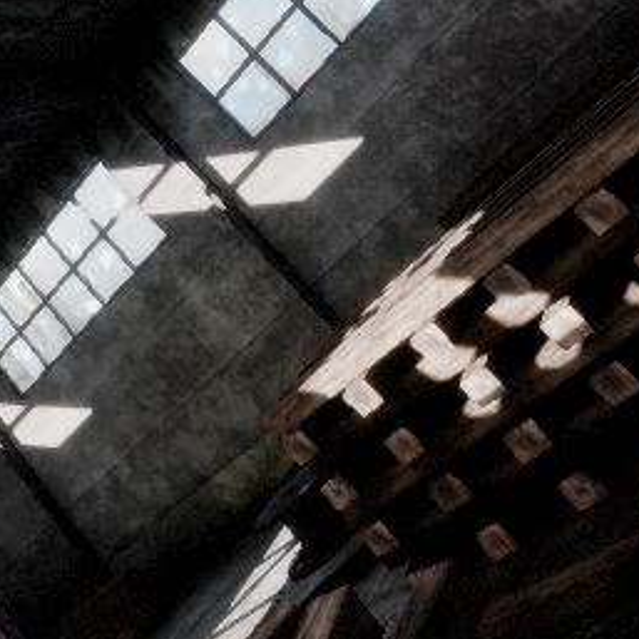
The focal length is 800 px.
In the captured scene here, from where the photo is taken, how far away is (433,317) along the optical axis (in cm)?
652

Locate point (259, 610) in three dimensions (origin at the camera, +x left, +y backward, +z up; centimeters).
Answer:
(90, -1147, -363)

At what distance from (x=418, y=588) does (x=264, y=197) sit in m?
9.63

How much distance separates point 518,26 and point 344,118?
282 cm

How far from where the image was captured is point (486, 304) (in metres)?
6.88

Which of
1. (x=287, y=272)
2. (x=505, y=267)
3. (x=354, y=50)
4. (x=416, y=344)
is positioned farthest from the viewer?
(x=287, y=272)

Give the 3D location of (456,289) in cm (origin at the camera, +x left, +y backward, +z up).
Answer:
(-98, -638, 28)

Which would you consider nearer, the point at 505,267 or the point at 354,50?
the point at 505,267

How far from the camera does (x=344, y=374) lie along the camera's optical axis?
698cm

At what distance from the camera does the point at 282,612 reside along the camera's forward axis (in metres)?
3.96

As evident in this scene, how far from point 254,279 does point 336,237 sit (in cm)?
172

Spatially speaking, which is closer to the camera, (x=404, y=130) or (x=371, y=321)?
(x=371, y=321)

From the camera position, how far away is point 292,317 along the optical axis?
1406cm

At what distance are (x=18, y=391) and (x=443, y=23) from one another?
11.5m

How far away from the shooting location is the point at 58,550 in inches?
709

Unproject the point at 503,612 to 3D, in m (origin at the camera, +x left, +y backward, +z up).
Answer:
(-1.11, -6.13, -1.82)

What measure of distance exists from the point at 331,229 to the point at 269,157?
1548 millimetres

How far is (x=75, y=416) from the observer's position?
1654 cm

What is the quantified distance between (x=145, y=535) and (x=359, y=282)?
7334 mm

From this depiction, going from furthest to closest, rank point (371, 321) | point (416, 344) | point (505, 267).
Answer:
1. point (371, 321)
2. point (416, 344)
3. point (505, 267)

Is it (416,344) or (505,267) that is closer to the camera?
(505,267)

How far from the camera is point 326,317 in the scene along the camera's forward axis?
44.5 feet

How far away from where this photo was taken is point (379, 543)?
7.17 meters
